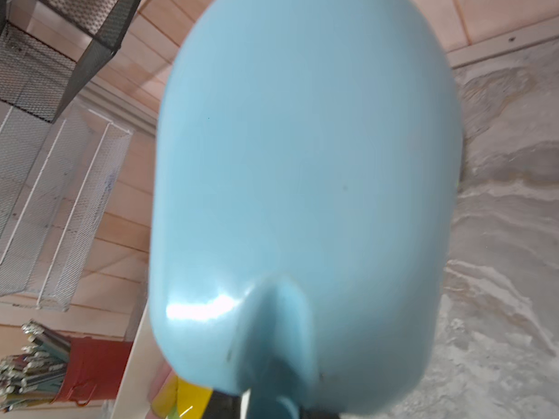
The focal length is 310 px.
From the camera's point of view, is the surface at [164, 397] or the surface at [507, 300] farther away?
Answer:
The surface at [164, 397]
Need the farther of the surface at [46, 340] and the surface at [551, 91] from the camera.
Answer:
The surface at [46, 340]
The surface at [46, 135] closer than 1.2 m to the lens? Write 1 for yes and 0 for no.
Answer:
1
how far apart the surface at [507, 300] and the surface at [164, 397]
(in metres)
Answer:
0.390 m
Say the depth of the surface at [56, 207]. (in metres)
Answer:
0.541 m
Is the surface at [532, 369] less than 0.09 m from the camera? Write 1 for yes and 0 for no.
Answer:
0
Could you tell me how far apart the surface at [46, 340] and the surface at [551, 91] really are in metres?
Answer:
0.678 m
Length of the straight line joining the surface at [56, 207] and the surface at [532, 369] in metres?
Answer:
0.668 m
